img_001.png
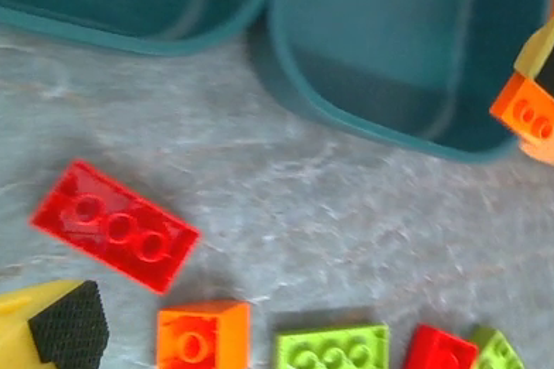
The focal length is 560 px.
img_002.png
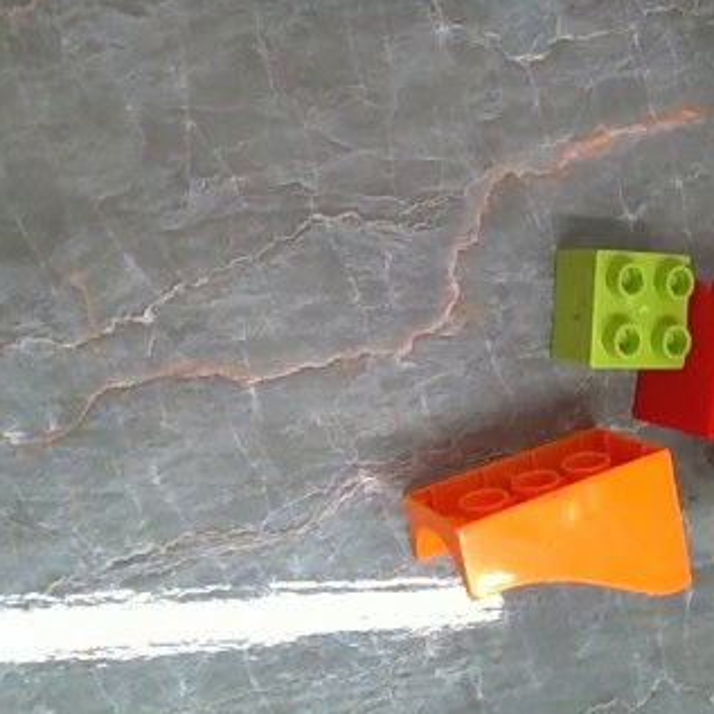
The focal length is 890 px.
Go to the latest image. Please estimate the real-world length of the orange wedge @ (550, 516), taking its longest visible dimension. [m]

About 0.071 m

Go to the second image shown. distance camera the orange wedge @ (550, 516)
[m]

About 0.216 m

